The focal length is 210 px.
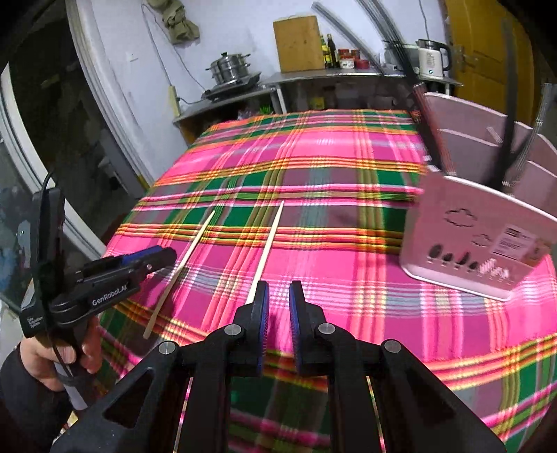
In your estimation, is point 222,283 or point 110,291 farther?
point 222,283

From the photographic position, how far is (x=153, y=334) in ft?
0.628

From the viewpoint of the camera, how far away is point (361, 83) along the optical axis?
1.099m

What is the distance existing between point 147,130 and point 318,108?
1.139m

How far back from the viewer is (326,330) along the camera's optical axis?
77 millimetres

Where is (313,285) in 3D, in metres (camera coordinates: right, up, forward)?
(0.033, -0.046, 0.190)

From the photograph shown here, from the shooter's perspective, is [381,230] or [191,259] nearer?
[381,230]

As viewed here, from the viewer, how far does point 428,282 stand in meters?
0.158

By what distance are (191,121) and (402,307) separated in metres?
1.603

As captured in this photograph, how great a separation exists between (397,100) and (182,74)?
1530mm

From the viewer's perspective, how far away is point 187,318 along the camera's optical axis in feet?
0.649

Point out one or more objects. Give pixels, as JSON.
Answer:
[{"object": "pink utensil holder", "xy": [487, 216]}]

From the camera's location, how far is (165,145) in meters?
1.192

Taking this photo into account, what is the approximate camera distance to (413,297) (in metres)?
0.154

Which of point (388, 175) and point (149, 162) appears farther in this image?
point (149, 162)

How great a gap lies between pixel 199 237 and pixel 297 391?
0.716 ft

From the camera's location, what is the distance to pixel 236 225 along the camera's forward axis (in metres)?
0.271

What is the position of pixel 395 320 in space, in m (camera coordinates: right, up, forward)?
(0.098, -0.070, 0.146)
